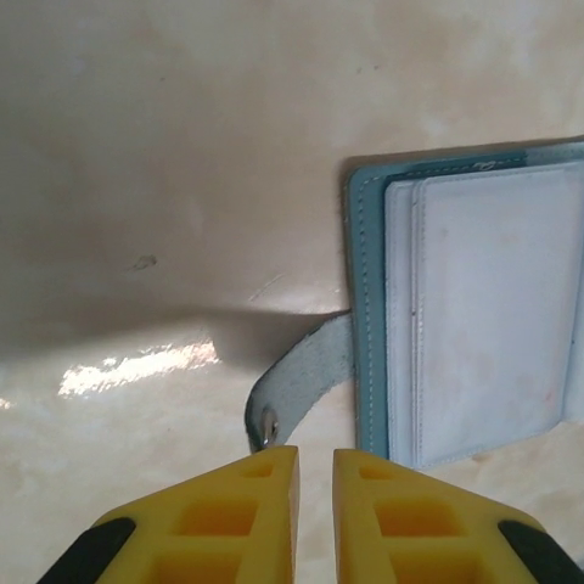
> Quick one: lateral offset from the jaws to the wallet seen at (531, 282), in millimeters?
67 millimeters right
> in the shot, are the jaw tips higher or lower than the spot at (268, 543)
higher
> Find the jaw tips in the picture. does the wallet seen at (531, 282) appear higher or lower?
higher
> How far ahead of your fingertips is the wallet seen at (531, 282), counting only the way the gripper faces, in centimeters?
6.8 centimeters
